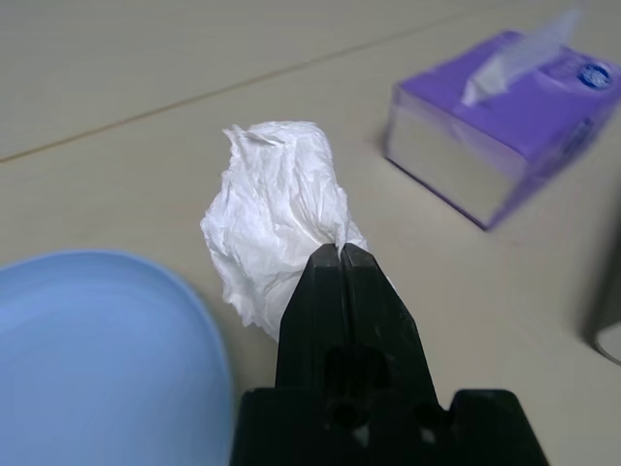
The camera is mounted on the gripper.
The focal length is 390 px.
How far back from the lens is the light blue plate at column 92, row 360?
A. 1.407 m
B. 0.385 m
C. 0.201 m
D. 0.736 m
C

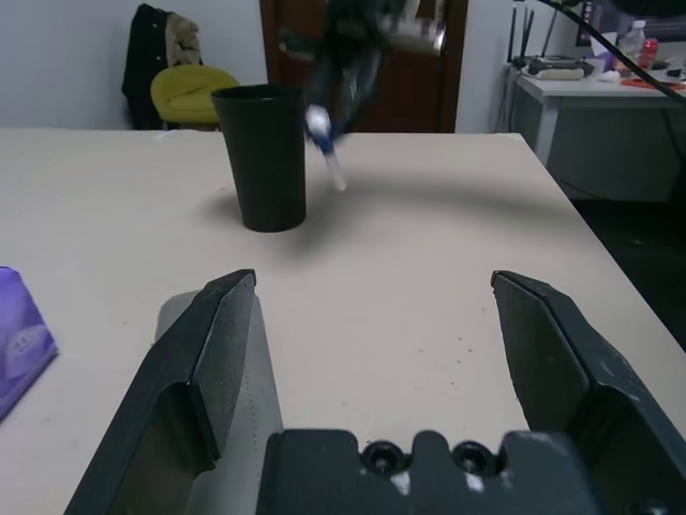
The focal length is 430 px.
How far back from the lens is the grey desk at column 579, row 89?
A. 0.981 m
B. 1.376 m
B

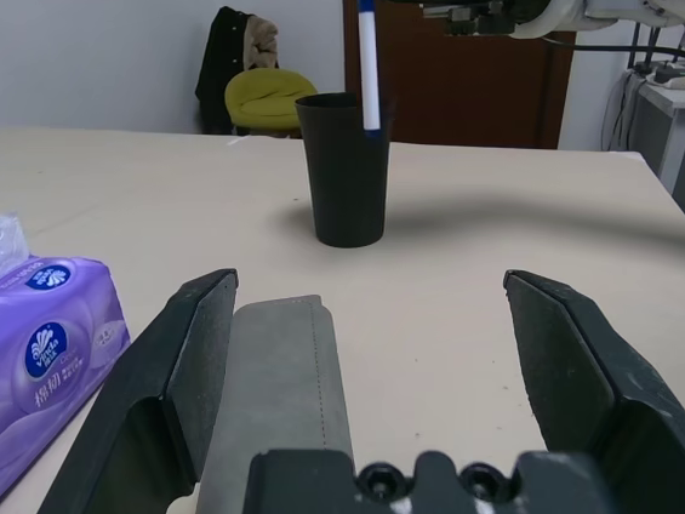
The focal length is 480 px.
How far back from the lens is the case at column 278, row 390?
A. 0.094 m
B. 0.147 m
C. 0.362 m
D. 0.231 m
D

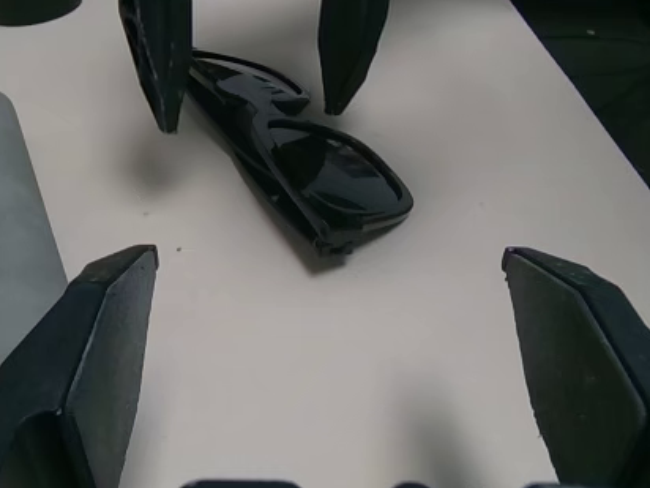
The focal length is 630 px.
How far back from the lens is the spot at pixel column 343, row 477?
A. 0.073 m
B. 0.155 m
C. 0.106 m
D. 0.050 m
B

